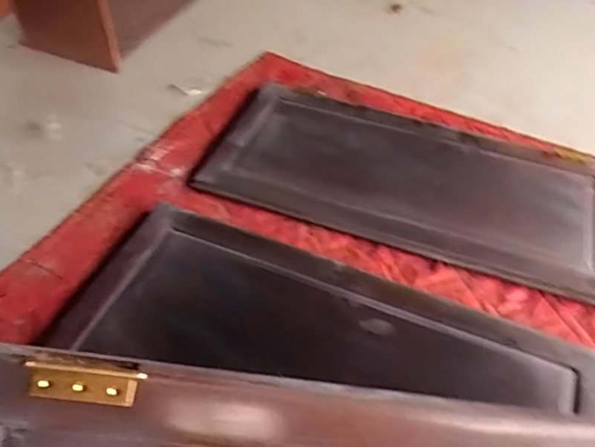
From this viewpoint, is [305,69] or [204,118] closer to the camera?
[204,118]

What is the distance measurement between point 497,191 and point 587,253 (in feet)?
0.58

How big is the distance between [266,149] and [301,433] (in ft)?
2.28

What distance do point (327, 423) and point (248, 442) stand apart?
0.06 m

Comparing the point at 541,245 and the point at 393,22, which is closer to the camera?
the point at 541,245

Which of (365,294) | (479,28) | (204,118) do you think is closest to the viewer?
(365,294)

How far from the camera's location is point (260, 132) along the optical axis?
3.389ft

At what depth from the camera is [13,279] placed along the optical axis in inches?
32.64

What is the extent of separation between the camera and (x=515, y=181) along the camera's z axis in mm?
961

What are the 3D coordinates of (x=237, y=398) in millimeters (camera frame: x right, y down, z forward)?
(-40, 118, 368)

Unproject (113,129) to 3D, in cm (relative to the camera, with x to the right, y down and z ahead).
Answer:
(-38.3, -19.5, 114.1)

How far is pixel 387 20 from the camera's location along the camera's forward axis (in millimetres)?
1514

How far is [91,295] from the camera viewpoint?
79.5 centimetres

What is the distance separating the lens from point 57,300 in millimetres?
812

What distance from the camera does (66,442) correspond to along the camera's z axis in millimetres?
348

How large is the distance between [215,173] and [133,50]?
425 mm

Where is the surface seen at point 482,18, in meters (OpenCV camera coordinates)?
(0.522, -0.578, 1.520)

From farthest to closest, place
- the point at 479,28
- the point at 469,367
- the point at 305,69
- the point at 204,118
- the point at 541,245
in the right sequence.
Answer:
the point at 479,28 > the point at 305,69 > the point at 204,118 > the point at 541,245 > the point at 469,367

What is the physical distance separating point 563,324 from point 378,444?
1.832 ft

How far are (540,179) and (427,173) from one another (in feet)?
0.66

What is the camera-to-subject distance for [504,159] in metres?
1.00

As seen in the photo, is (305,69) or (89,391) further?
(305,69)

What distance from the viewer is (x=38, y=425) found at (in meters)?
0.34
